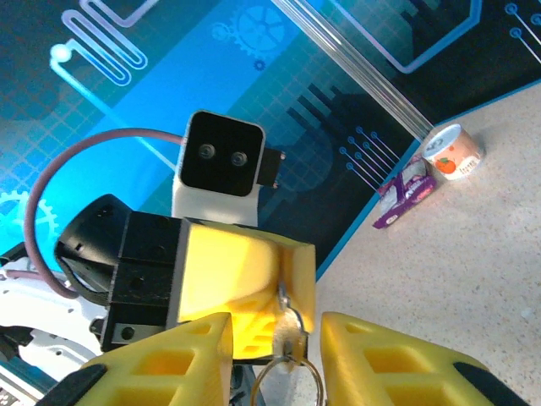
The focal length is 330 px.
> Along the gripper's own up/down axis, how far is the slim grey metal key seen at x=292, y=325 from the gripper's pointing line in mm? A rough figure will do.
1 millimeter up in the tool frame.
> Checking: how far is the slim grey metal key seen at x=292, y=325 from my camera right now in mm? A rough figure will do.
The camera is 93 millimeters from the slim grey metal key seen at x=292, y=325.
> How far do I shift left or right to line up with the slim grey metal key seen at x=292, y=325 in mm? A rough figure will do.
4 millimeters to the right.
